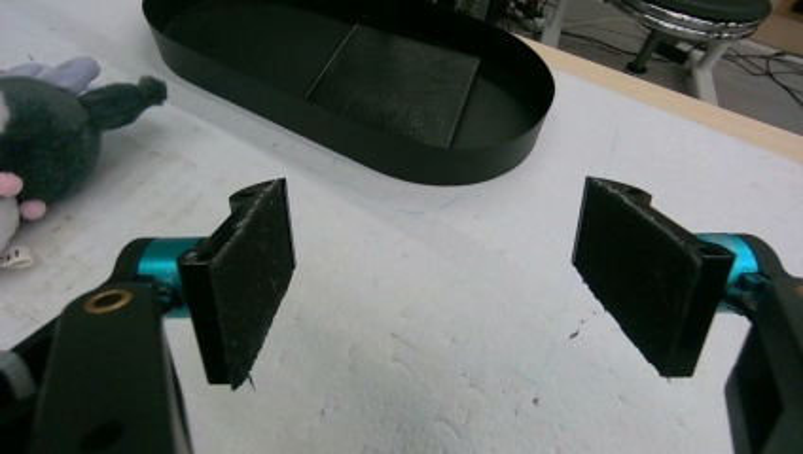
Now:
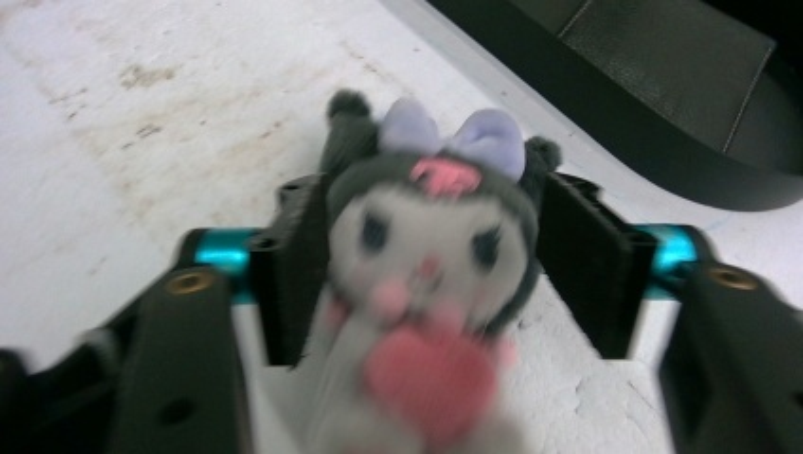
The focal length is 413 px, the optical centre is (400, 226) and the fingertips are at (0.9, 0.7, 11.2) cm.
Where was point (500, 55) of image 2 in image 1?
[270, 117]
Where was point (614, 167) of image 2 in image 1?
[372, 177]
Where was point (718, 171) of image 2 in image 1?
[450, 159]
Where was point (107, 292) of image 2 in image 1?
out of view
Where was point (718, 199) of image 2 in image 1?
[457, 178]
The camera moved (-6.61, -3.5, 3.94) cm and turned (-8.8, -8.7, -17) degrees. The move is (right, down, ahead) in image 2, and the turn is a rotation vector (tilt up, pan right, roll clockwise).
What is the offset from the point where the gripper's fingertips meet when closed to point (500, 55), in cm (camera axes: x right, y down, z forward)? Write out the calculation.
Match in image 1: (270, 117)
Lens distortion: small
Corrected for the turn = (270, 117) rotated by (8.8, 8.7, 17) degrees = (377, 25)
Shift in x = 377 − 500 = -123 px
Pixels from centre = 377 − 400 = -23 px
Depth = (focal length × move right − pixels from centre × move ahead) ÷ shift = (413 × (-6.61) − (-23) × 3.94) ÷ (-123) = (-2729.93 − (-90.62)) ÷ (-123) = -2639.31 ÷ (-123) = 21.5 cm
Right of the camera = (x − centre x) × depth ÷ focal length = (500 − 400) × 21.5 ÷ 413 = 5.2 cm
Down from the camera = (y − centre y) × depth ÷ focal length = (55 − 226) × 21.5 ÷ 413 = -8.9 cm
From the fingertips = (right, down, depth) − fingertips = (5.2, -8.9, 21.5) − (0.9, 0.7, 11.2) = (4.3, -9.6, 10.3) cm
Between the fingers? no
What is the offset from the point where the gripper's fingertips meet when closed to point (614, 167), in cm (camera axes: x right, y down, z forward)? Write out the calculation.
Match in image 1: (372, 177)
Lens distortion: small
Corrected for the turn = (372, 177) rotated by (8.8, 8.7, 17) degrees = (460, 115)
Shift in x = 460 − 614 = -154 px
Pixels from centre = 460 − 400 = 60 px
Depth = (focal length × move right − pixels from centre × move ahead) ÷ shift = (413 × (-6.61) − 60 × 3.94) ÷ (-154) = (-2729.93 − 236.4) ÷ (-154) = -2966.33 ÷ (-154) = 19.3 cm
Right of the camera = (x − centre x) × depth ÷ focal length = (614 − 400) × 19.3 ÷ 413 = 10.0 cm
Down from the camera = (y − centre y) × depth ÷ focal length = (167 − 226) × 19.3 ÷ 413 = -2.8 cm
From the fingertips = (right, down, depth) − fingertips = (10.0, -2.8, 19.3) − (0.9, 0.7, 11.2) = (9.1, -3.5, 8.1) cm
Between the fingers? no
